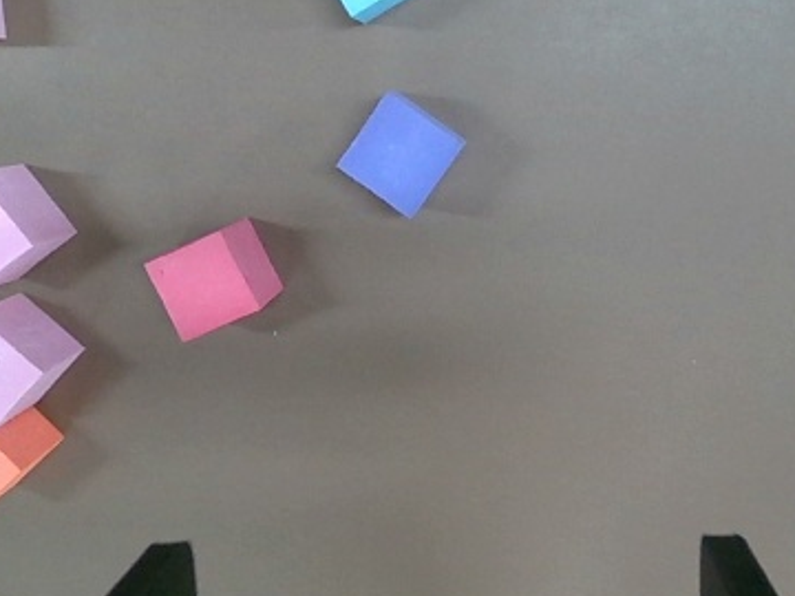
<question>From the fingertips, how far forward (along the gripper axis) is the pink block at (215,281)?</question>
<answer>Estimated 40.7 cm.</answer>
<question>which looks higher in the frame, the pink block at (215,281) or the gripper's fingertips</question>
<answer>In the frame, the pink block at (215,281) appears higher than the gripper's fingertips.</answer>
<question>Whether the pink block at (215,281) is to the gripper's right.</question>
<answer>no</answer>
